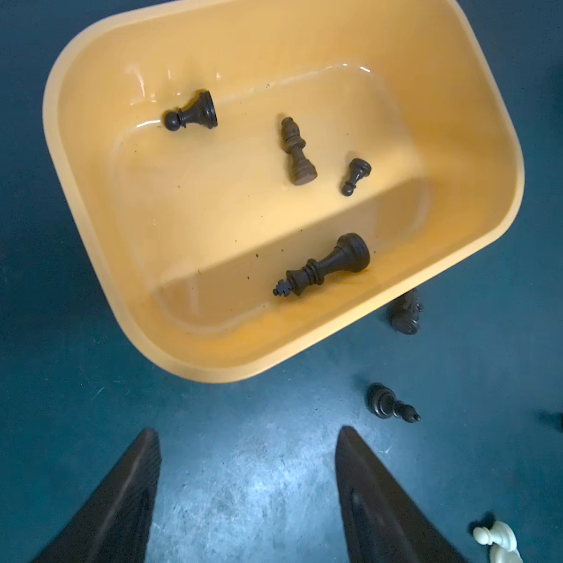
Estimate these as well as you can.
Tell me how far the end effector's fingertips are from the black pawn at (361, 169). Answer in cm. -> Looks like 18.9 centimetres.
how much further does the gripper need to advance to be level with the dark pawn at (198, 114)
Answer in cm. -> Something like 15.6 centimetres.
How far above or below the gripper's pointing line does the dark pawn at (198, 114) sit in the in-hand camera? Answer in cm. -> A correction of 8.3 centimetres up.
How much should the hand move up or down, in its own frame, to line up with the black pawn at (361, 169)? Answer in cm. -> Move the gripper 5.0 centimetres up.
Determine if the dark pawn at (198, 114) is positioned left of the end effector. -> Yep.
